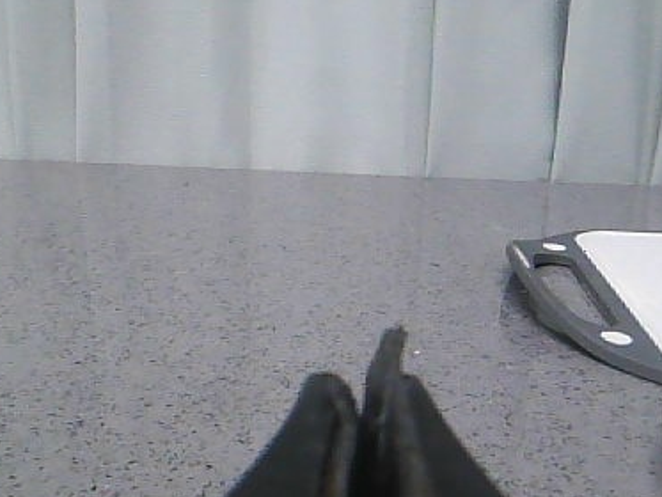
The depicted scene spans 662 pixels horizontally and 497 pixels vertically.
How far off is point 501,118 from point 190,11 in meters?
0.285

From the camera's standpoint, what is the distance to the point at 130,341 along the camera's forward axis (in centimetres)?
42.8

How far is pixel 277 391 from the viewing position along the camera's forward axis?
37.9 centimetres

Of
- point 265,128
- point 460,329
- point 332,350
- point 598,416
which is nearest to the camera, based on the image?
point 598,416

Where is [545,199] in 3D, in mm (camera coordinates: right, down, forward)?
(180, -41, 723)

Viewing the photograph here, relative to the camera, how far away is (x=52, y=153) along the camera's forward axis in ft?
2.617

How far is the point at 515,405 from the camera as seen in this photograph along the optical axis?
0.370 meters

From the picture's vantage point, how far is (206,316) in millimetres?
459

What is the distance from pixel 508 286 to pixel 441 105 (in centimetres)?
29.2

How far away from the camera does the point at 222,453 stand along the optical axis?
1.081ft

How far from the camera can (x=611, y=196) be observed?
743 mm

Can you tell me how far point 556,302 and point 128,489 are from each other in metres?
0.243

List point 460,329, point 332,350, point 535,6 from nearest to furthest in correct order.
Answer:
1. point 332,350
2. point 460,329
3. point 535,6

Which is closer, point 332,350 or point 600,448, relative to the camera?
point 600,448

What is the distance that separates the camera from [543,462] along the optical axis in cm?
32.7

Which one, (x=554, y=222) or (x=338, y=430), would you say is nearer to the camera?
(x=338, y=430)

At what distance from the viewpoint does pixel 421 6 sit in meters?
0.737

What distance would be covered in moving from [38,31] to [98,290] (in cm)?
35.8

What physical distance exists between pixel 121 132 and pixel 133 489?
53.0cm

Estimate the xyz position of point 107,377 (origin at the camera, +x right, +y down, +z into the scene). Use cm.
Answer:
(-9.8, 5.6, 39.0)

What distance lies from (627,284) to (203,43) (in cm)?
42.9

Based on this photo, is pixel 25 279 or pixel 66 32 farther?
pixel 66 32

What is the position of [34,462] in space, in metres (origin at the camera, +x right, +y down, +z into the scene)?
(-0.107, 0.077, 0.323)
